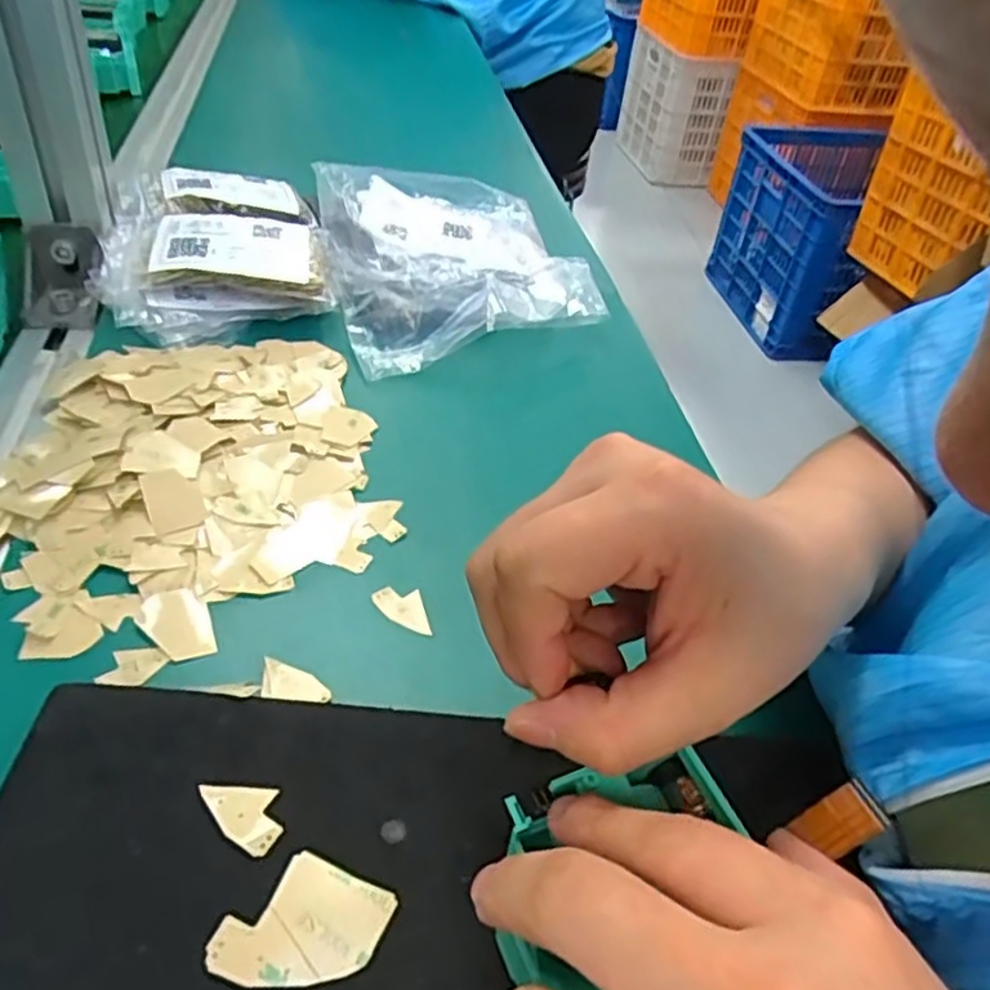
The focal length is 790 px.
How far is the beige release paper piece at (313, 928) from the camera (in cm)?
20.3
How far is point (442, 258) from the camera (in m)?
0.484
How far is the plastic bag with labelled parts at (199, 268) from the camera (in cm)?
47.2
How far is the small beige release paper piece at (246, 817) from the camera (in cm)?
22.5
